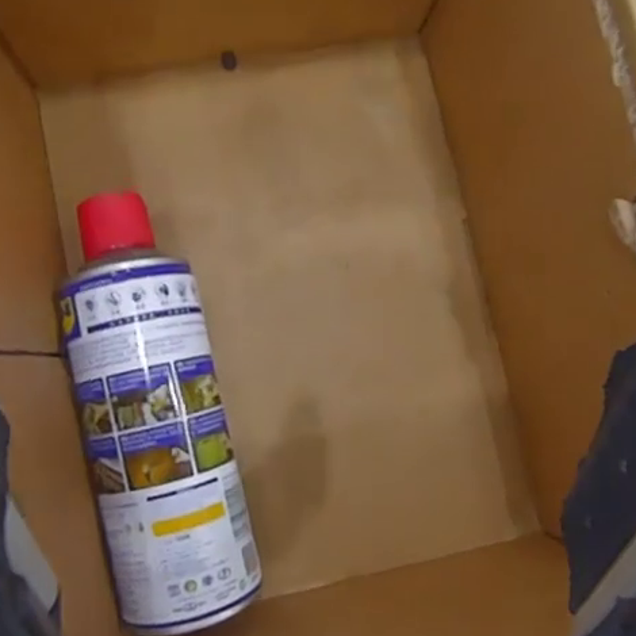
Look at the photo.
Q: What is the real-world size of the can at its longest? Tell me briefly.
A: It's 19.6 cm long.
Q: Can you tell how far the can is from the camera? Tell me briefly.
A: Around 27.3 cm.
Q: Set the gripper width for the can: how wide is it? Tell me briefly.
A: 6.2 cm or so.
